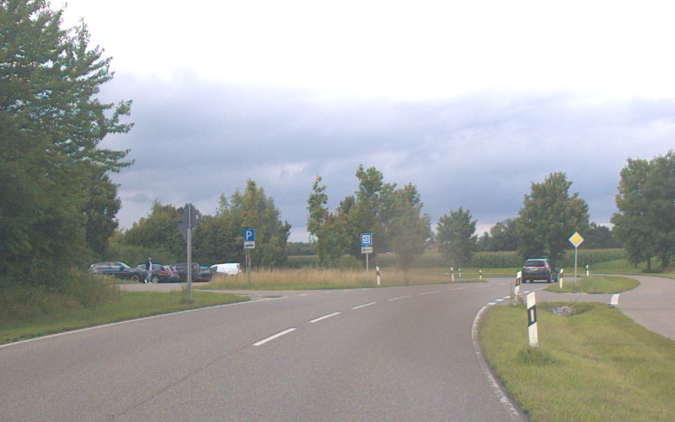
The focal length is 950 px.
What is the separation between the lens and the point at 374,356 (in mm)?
14558

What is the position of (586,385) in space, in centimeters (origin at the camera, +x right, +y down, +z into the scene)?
(305, 204, 1155)

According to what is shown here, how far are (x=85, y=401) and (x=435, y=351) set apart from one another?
24.3 feet

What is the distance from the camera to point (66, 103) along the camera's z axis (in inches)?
945

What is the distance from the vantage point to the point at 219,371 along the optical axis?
12329mm

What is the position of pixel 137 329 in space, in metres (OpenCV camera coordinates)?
(-4.01, 2.26, 18.77)

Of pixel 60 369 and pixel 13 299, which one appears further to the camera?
pixel 13 299

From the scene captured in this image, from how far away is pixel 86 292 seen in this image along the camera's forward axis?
2976cm

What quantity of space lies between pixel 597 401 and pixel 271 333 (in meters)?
9.30

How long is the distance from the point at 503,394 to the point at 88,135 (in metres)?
18.4

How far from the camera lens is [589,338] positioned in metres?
19.4

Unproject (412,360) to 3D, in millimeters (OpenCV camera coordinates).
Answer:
(1124, 2140, 14130)

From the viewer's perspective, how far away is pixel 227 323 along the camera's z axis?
68.3 feet

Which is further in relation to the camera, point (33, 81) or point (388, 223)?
point (388, 223)

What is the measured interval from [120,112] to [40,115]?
246 centimetres

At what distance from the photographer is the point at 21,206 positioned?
2333cm

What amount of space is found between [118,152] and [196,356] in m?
12.6

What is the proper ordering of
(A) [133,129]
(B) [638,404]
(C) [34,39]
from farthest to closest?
(A) [133,129], (C) [34,39], (B) [638,404]

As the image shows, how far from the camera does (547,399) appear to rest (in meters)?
10.3

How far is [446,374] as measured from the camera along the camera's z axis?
12374mm

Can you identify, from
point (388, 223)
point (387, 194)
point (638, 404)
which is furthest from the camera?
point (388, 223)

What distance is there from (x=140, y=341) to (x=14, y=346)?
208 centimetres

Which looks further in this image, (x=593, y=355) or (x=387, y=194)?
(x=387, y=194)
